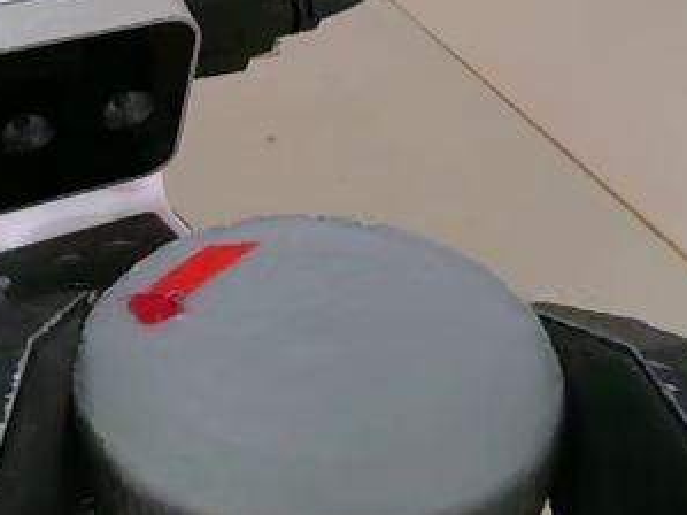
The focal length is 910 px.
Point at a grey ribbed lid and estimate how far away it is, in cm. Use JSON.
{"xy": [325, 437], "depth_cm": 8.0}
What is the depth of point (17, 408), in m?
0.07
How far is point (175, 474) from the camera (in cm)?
7.8
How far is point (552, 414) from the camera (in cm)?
8.1
